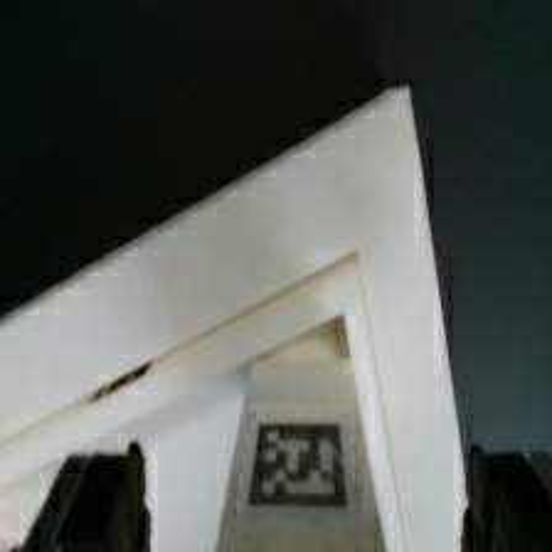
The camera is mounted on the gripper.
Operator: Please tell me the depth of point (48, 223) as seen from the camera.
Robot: 145mm
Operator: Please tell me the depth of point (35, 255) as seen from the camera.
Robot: 147mm
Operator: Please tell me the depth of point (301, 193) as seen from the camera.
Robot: 109mm
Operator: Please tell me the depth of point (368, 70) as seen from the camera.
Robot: 130mm
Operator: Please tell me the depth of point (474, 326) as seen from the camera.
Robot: 139mm
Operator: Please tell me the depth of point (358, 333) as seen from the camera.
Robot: 113mm
